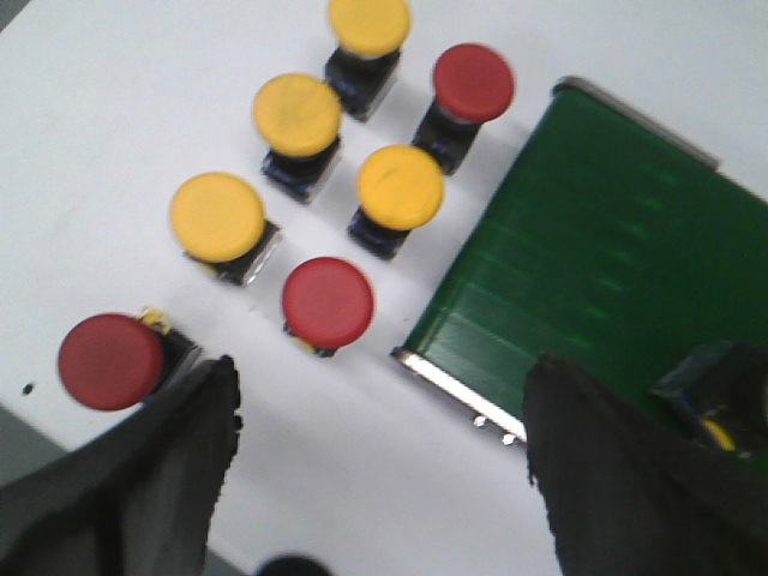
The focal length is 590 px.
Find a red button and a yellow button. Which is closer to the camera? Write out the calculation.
Red button: pixel (111, 354), depth ≈ 22.9 cm
Yellow button: pixel (401, 186), depth ≈ 25.3 cm
Compare the depths: 22.9 < 25.3
Closer: red button
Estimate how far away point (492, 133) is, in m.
0.343
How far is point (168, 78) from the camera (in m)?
0.331
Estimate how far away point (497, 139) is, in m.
0.343
